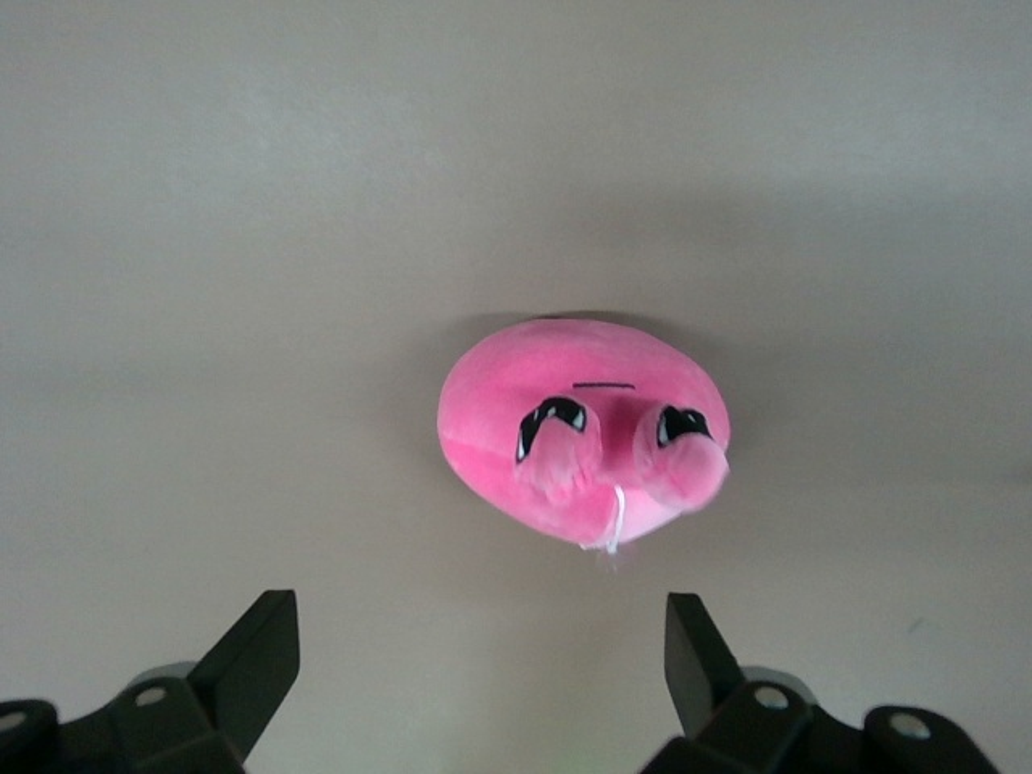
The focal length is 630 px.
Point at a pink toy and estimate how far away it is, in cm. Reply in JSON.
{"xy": [582, 426], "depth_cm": 30.2}
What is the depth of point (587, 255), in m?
0.449
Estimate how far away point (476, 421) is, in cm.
37.5
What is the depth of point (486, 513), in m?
0.518
